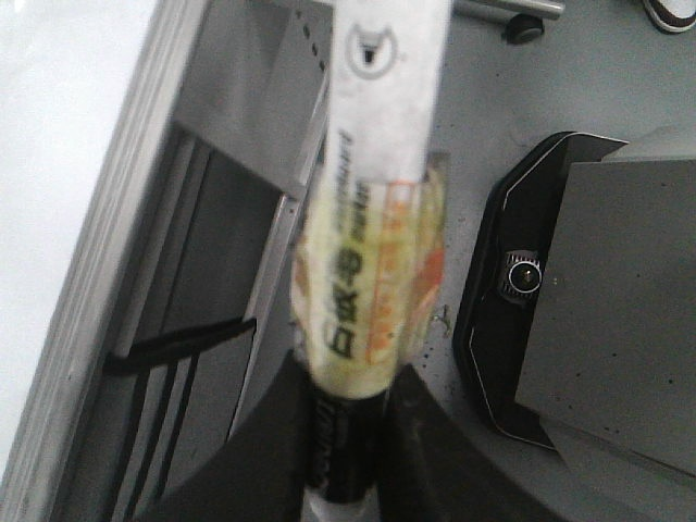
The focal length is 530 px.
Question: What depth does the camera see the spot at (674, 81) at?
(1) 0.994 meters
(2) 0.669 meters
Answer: (1)

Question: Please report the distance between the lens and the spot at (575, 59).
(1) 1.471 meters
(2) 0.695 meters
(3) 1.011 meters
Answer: (3)

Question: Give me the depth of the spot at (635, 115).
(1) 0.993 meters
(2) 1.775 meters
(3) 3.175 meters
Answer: (1)

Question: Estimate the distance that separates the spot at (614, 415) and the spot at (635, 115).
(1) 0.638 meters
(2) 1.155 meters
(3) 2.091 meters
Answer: (1)

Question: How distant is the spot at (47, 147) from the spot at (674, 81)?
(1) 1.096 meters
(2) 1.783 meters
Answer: (1)

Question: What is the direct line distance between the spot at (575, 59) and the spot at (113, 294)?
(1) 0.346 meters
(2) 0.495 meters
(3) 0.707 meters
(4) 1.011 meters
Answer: (4)

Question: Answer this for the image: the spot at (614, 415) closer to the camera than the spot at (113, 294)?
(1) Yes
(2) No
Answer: (2)

